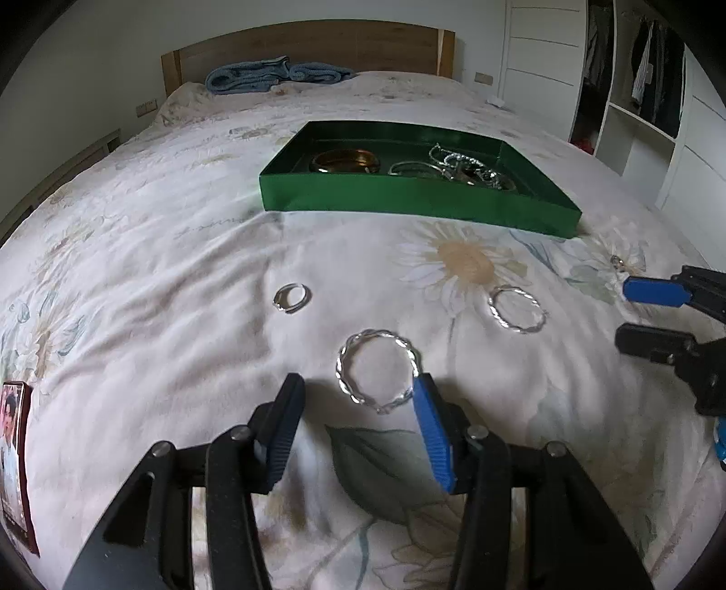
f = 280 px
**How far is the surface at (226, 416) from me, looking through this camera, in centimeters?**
10.8 centimeters

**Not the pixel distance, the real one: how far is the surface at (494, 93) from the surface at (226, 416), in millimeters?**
2450 millimeters

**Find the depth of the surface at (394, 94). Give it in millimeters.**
913 millimeters

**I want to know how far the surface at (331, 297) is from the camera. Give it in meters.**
0.154 meters

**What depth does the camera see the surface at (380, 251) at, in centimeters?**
17.9 centimeters

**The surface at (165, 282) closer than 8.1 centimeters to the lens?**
no

